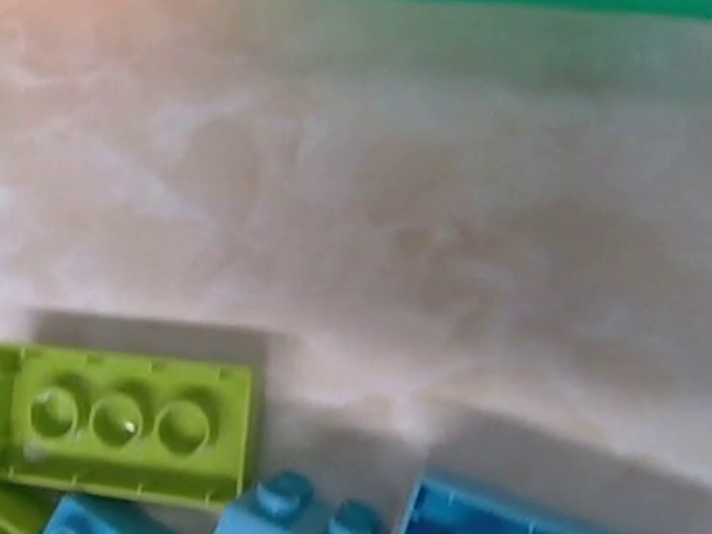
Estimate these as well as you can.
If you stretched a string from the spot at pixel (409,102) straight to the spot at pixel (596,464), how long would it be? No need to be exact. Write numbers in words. nine centimetres
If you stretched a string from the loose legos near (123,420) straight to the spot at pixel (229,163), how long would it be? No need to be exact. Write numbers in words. seven centimetres
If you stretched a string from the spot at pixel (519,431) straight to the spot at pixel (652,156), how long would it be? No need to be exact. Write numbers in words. seven centimetres
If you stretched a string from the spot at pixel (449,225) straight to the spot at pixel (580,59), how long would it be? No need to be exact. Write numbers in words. five centimetres
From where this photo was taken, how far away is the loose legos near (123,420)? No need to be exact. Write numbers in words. nineteen centimetres
